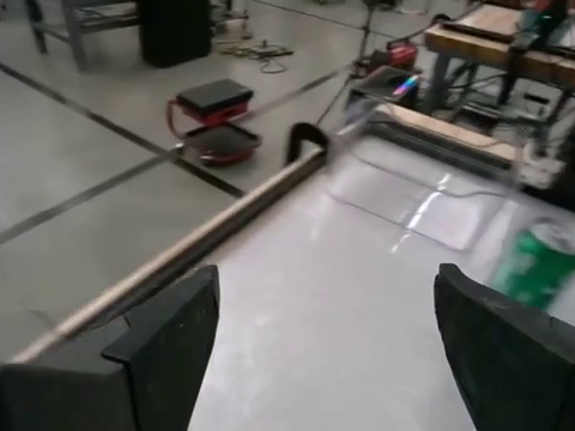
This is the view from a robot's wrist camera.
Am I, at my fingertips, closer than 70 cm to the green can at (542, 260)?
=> yes
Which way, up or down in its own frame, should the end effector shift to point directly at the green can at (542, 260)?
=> down
